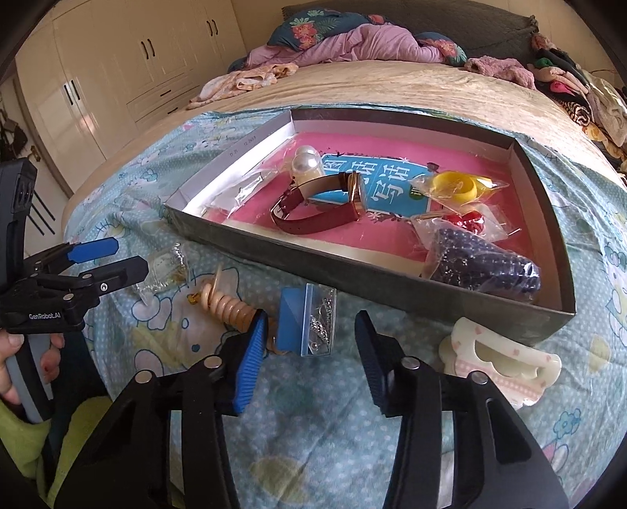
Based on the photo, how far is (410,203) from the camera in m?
0.176

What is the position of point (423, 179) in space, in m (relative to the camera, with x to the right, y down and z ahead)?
(0.081, -0.057, 0.156)

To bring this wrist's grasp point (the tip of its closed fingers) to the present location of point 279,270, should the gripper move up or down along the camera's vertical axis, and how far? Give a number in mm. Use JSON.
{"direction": "up", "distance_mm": 28}

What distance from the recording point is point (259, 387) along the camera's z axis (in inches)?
4.63

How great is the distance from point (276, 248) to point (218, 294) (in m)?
0.051

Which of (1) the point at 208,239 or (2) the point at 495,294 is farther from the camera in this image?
(1) the point at 208,239

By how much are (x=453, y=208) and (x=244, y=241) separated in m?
0.137

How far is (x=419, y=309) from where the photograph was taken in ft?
0.383

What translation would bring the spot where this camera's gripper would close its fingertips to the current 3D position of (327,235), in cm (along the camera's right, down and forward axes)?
(1.0, -5.2, 4.2)

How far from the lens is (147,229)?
213 mm

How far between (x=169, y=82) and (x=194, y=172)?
7.202 feet

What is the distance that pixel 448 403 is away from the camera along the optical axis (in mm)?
61

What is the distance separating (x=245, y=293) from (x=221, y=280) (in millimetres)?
27

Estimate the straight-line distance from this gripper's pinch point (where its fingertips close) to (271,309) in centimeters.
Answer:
3.0

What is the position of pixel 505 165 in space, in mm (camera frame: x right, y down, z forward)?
(223, -106, 194)

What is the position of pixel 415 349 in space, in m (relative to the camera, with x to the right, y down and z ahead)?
(0.058, 0.051, 0.117)

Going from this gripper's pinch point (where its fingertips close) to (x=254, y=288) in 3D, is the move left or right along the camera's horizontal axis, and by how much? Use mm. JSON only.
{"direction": "left", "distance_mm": 39}

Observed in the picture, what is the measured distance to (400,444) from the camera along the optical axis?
47 millimetres

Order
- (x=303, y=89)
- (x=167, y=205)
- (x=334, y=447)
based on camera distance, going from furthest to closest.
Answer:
(x=303, y=89) > (x=167, y=205) > (x=334, y=447)

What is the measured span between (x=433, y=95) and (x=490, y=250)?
503 millimetres

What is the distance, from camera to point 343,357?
0.123 metres

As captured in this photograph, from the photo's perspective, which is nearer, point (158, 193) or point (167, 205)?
point (167, 205)

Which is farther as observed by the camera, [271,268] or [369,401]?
[271,268]

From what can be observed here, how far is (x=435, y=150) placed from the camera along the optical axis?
8.91 inches

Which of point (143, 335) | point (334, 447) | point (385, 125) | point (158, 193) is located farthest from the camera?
point (158, 193)

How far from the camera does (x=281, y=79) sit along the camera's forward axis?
82.8 centimetres

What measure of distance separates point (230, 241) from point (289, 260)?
0.048 meters
